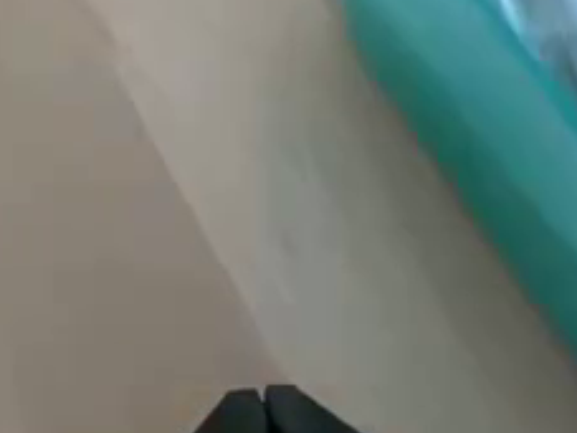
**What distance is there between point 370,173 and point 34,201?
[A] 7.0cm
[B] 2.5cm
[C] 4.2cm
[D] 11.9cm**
A

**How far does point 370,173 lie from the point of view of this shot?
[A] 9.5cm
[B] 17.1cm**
B

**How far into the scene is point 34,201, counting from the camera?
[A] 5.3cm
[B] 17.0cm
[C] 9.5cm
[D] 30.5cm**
B

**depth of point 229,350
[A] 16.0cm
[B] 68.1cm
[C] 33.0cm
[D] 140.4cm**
A

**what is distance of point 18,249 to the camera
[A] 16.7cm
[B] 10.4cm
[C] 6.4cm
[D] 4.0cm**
A

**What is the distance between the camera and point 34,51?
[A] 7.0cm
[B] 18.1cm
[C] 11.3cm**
B

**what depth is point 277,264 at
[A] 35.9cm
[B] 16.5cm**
B

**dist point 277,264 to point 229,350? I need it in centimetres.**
2.0cm

